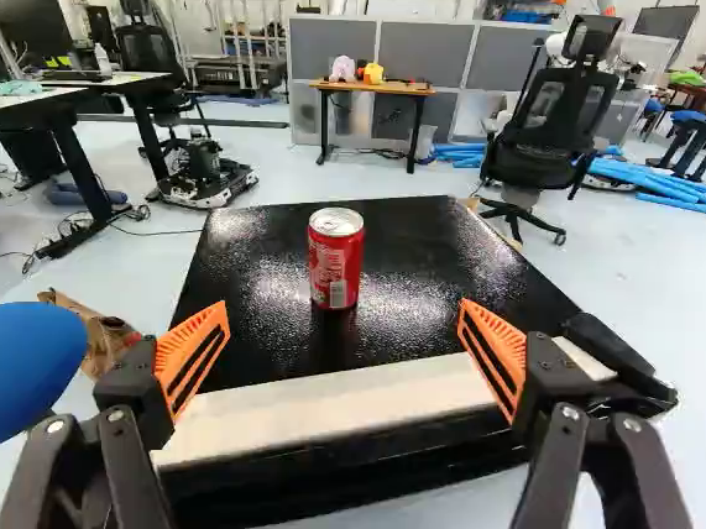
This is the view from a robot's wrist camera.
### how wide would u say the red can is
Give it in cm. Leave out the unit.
5.6

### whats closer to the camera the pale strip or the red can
pale strip

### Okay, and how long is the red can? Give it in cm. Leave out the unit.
11.3

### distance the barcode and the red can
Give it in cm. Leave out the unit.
5.0

